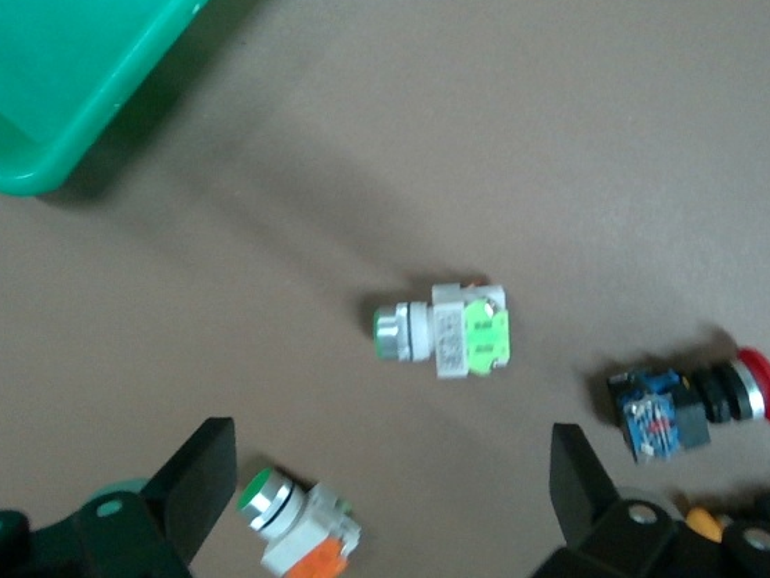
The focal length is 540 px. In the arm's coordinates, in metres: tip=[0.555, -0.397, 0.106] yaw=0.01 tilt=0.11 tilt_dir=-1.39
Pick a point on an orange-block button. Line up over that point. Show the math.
Orange-block button: at (299, 523)
Spot straight below the gripper: (402, 349)
Offset right in the image ≈ -0.055 m
Offset up in the image ≈ -0.095 m
Image right, in the arm's axes = (cos(yaw), sin(yaw)) = (cos(0.01), sin(0.01)) = (1.000, 0.010)
Image up, in the arm's axes = (-sin(yaw), cos(yaw)) = (-0.010, 1.000)
Move = offset right × image right + offset up × image up = -0.055 × (1.000, 0.010) + (-0.095) × (-0.010, 1.000) = (-0.054, -0.096) m
New position = tip + move = (0.555, -0.397) + (-0.054, -0.096) = (0.501, -0.493) m
Distance to move = √((-0.054)² + (-0.096)²) = 0.110 m
Already lined up (within 0.02 m)? 0.110 ≥ 0.02, so no
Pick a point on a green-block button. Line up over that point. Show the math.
Green-block button: at (445, 329)
Spot straight below the gripper: (402, 349)
Offset right in the image ≈ 0.019 m
Offset up in the image ≈ 0.010 m
Image right, in the arm's axes = (cos(yaw), sin(yaw)) = (cos(0.01), sin(0.01)) = (1.000, 0.010)
Image up, in the arm's axes = (-sin(yaw), cos(yaw)) = (-0.010, 1.000)
Move = offset right × image right + offset up × image up = 0.019 × (1.000, 0.010) + 0.010 × (-0.010, 1.000) = (0.019, 0.010) m
New position = tip + move = (0.555, -0.397) + (0.019, 0.010) = (0.574, -0.387) m
Distance to move = √(0.019² + 0.010²) = 0.021 m
Already lined up (within 0.02 m)? 0.021 ≥ 0.02, so no
